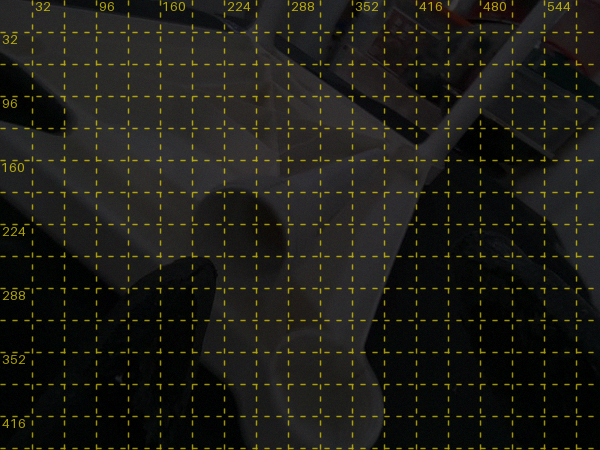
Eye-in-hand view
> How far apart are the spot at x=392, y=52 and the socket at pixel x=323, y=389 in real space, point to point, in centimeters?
Looks like 137.5 cm.
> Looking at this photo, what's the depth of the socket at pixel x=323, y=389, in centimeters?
Roughly 15.3 cm from the viewpoint.
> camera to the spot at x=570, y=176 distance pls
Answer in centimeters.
Roughly 90.1 cm.
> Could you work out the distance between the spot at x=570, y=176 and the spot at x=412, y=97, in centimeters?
Around 58.3 cm.
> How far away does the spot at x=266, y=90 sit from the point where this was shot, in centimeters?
I'd estimate 40.8 cm.
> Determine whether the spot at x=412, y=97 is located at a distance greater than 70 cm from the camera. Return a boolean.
True
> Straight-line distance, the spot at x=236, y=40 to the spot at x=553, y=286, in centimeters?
Roughly 54.2 cm.
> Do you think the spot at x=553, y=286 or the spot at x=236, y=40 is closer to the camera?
Closer: the spot at x=553, y=286
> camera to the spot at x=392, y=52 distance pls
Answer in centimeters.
Maybe 132.2 cm.
